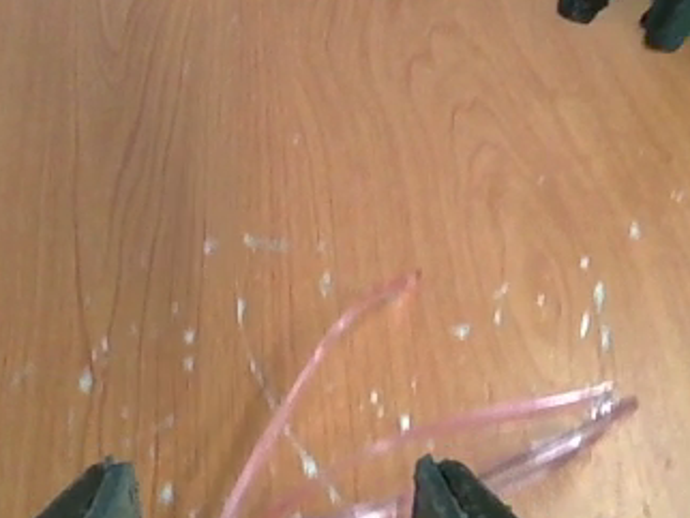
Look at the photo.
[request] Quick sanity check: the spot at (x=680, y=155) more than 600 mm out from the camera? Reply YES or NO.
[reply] NO
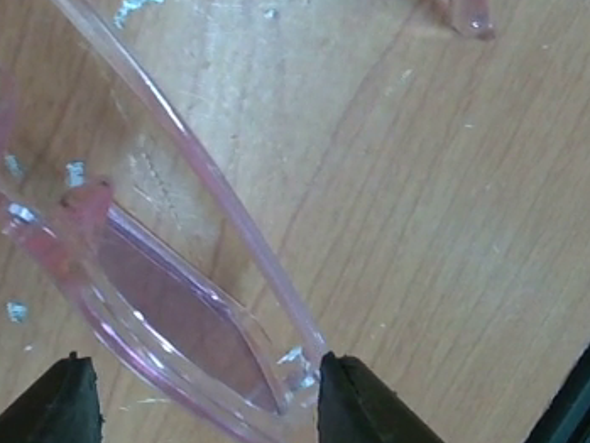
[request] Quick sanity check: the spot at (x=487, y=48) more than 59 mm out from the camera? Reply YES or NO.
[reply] YES
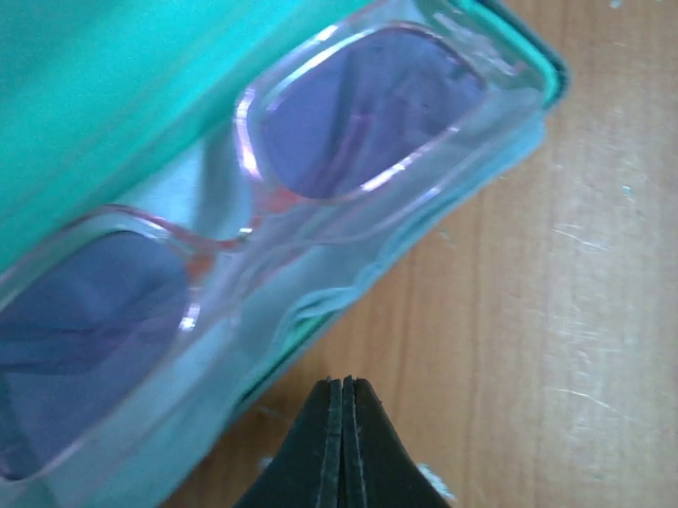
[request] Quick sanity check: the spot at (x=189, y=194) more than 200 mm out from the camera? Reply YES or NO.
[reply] NO
